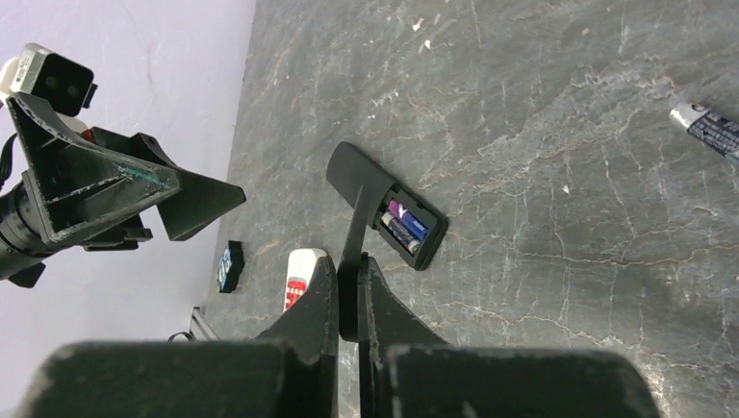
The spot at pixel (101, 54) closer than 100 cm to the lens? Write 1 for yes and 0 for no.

1

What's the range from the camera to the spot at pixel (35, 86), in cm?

29.5

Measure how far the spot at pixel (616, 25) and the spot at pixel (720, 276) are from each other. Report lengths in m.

0.114

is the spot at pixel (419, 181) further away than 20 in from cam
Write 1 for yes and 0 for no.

0

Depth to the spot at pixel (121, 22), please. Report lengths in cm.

70.0

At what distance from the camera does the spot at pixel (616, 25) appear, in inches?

7.4

